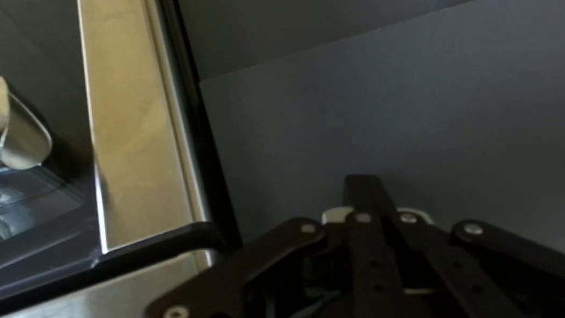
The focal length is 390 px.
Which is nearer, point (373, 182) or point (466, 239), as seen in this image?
point (466, 239)

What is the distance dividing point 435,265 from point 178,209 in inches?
3.68

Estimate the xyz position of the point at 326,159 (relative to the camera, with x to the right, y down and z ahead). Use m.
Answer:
(0.021, 0.000, 0.185)

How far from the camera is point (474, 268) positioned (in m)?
0.093

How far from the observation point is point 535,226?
162 mm

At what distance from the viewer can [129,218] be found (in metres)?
0.148

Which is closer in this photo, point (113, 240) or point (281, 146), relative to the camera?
point (113, 240)

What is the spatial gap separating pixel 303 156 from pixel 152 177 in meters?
0.069

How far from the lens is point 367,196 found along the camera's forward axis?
0.139 metres

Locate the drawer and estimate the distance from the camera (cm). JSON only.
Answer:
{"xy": [411, 100], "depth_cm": 19.5}

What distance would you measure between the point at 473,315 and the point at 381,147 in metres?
0.114

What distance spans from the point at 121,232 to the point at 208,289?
0.225 feet

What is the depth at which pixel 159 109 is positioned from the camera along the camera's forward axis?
172 mm

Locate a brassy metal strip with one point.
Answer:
[126,95]

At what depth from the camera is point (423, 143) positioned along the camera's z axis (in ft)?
0.604

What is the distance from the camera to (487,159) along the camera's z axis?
6.99 inches

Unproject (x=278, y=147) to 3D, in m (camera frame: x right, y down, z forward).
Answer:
(-0.002, -0.006, 0.189)

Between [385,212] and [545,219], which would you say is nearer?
[385,212]

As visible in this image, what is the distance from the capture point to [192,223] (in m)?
0.145
